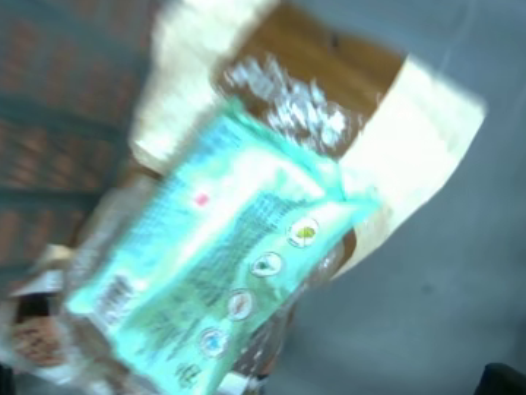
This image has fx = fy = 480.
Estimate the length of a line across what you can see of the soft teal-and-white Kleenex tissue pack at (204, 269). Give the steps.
True size ≈ 12.1 cm
Endpoints: (125, 363), (305, 150)
Apparent size = √((305 - 125)² + (363 - 150)²) = 279 px
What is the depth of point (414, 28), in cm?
22.1
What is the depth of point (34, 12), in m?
0.164
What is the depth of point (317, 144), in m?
0.202
